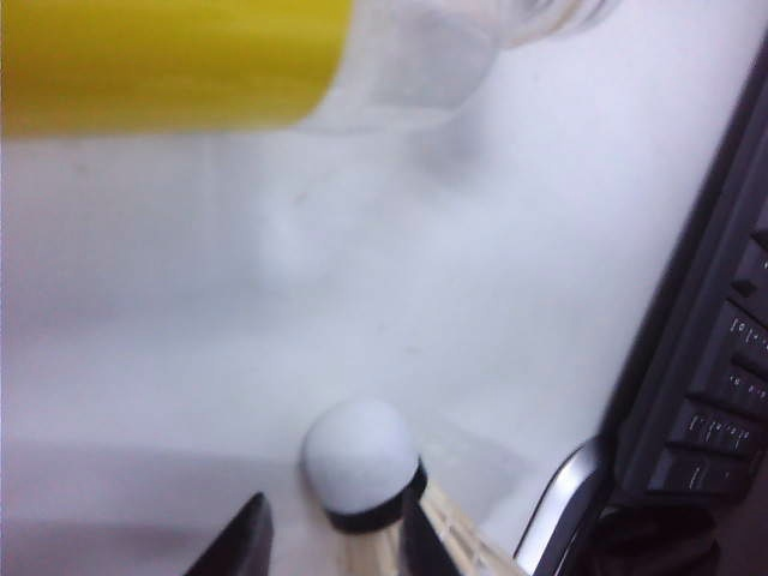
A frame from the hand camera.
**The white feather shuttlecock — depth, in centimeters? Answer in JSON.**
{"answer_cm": 13.8}

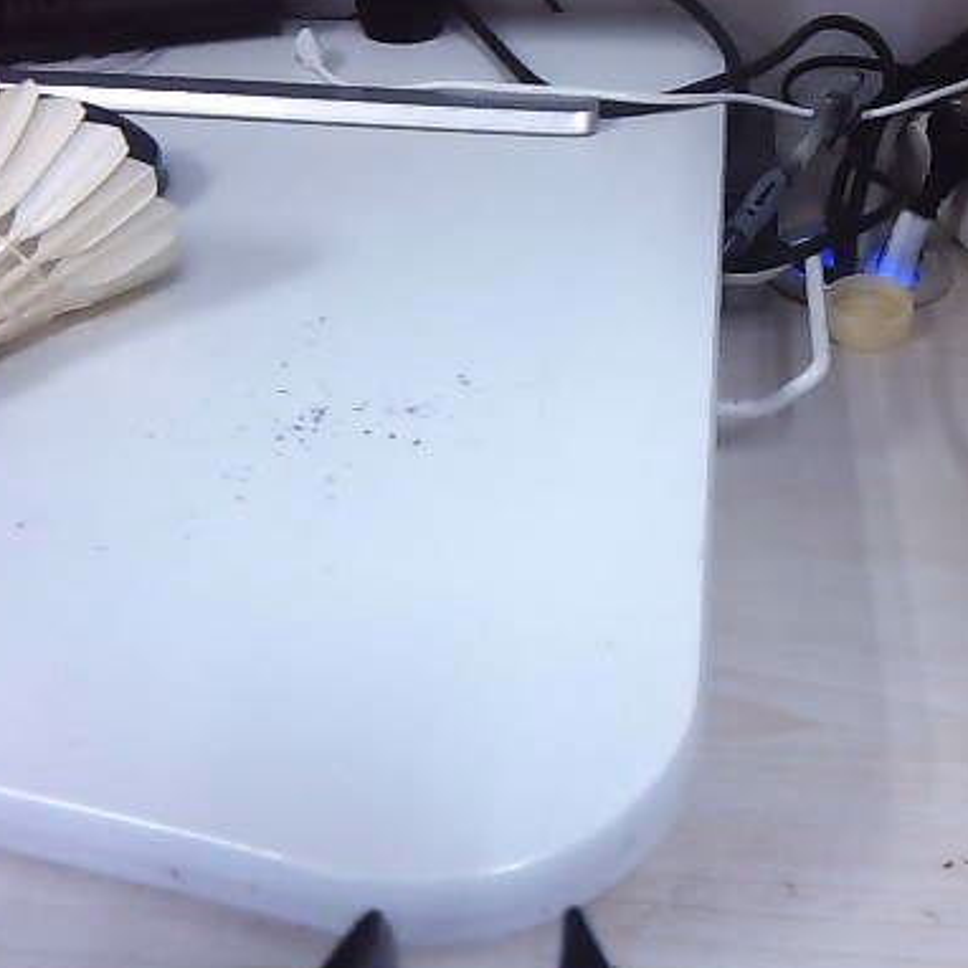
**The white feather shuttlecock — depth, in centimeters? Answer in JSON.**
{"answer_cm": 29.7}

